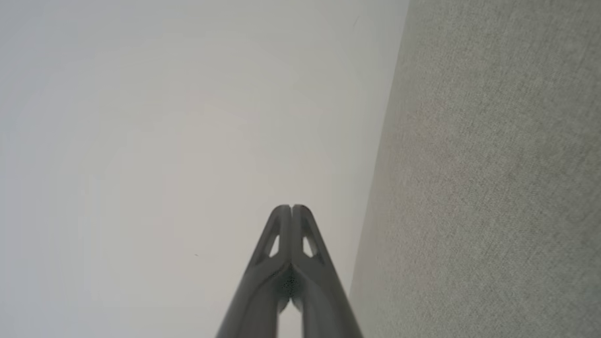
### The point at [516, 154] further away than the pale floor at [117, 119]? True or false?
False.

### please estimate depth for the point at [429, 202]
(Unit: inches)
About 10.7 inches.

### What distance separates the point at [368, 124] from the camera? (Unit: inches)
About 24.2 inches.

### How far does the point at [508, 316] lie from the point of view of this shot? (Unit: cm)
About 18.1 centimeters.

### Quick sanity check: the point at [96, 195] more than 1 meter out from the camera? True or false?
False.

